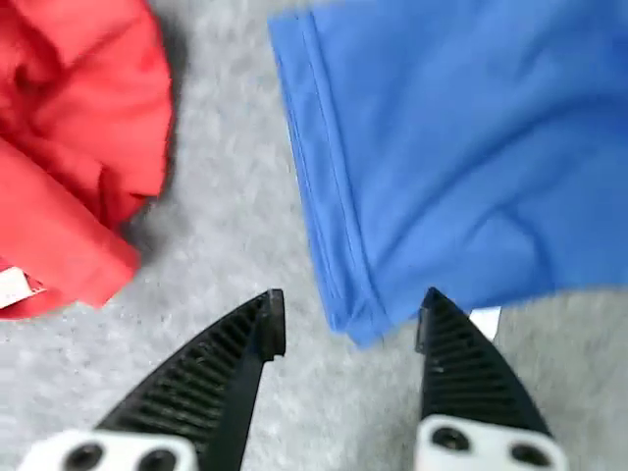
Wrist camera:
The blue shirt at column 461, row 147 is further than point column 200, row 441 by how much? Round it.
13 centimetres
Point column 320, row 335 is further than point column 443, row 425 by how much? Round it.
15 centimetres
How far into the scene is point column 427, row 71, counting from the camera? Round it.
20 centimetres
In this picture, how far from the camera is point column 525, row 107? Round it.
20 centimetres
What's the 3D distance point column 525, row 107 to the blue shirt at column 461, row 147? Round it.
3 centimetres
Measure the straight-line distance from point column 427, row 71 to point column 338, row 130. Round it.
5 centimetres
